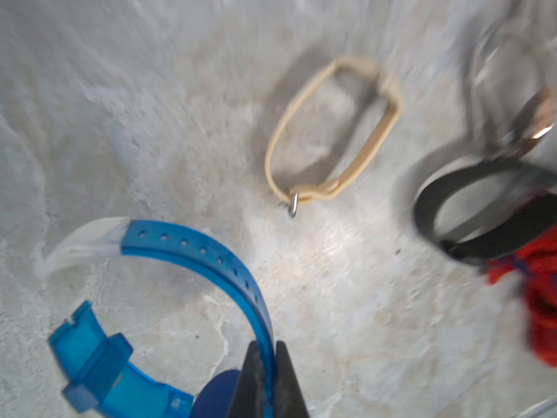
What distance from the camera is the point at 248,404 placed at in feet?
0.207

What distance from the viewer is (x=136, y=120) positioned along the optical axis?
0.124 m

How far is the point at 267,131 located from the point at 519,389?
0.296 meters

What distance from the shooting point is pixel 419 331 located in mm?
185

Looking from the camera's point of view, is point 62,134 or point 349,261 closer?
point 62,134

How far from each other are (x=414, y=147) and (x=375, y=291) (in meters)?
0.092

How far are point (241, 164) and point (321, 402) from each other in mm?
179

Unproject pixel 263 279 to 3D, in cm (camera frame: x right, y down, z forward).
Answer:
(-1.0, 4.3, 15.5)

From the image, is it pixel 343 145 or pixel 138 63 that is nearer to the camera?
pixel 138 63

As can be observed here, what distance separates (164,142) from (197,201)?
34 mm

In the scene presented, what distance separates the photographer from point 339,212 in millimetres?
154

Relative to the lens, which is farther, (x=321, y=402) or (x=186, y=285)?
(x=321, y=402)

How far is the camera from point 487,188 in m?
0.166

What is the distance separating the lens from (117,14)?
4.44 inches

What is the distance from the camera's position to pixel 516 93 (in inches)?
6.01

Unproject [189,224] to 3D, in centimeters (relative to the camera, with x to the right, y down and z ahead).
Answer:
(-5.2, 0.9, 14.0)

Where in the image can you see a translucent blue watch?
(188, 251)

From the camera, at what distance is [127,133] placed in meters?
0.124
